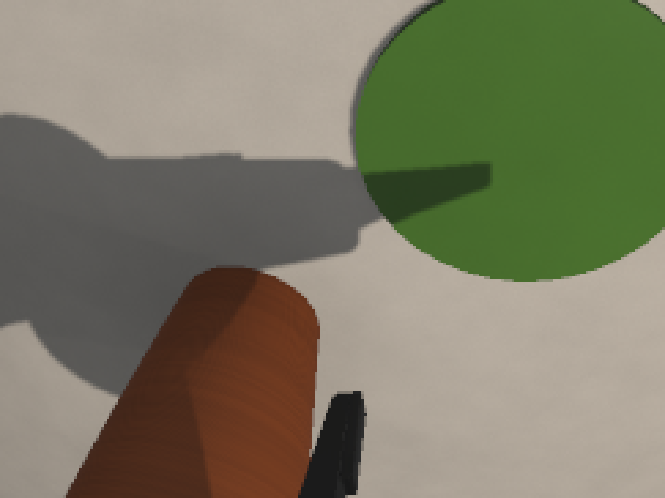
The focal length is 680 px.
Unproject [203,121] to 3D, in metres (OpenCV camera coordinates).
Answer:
(-0.034, -0.032, 0.172)

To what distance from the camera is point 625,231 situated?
0.165 metres

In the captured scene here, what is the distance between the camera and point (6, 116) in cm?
18.3

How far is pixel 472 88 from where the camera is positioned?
14.7 cm

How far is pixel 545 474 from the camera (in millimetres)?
257

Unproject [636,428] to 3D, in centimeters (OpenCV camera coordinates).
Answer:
(11.0, 6.9, 22.9)

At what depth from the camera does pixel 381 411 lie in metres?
0.242

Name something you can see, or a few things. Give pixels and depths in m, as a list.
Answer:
- coaster (532, 127): 0.150 m
- cup (201, 458): 0.148 m

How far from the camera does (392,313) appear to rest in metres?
0.206

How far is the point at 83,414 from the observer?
0.286 meters

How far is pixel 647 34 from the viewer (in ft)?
0.424
